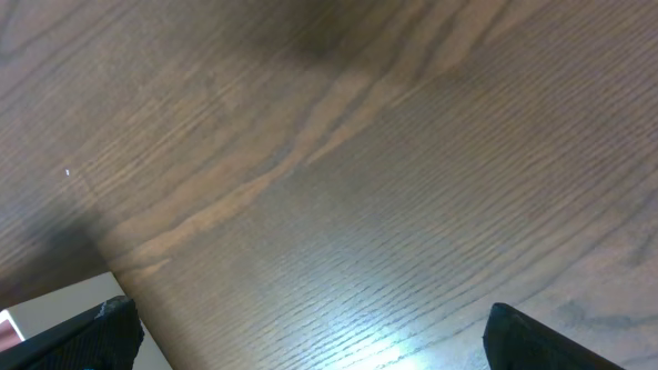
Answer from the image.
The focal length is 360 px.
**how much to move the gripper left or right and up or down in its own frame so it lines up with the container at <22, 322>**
left by 182 mm; down by 95 mm

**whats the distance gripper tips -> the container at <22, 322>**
228 mm

